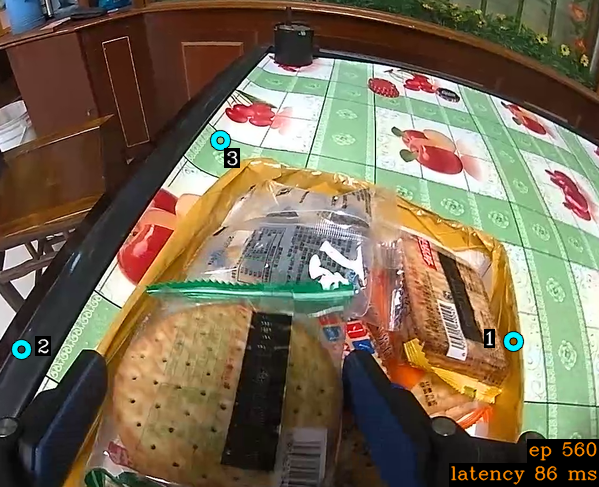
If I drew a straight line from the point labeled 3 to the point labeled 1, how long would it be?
That's roughly 27.5 cm.
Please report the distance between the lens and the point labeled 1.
It's 15.9 cm away.
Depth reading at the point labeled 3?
Its depth is about 30.5 cm.
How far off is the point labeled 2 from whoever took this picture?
About 14.8 cm.
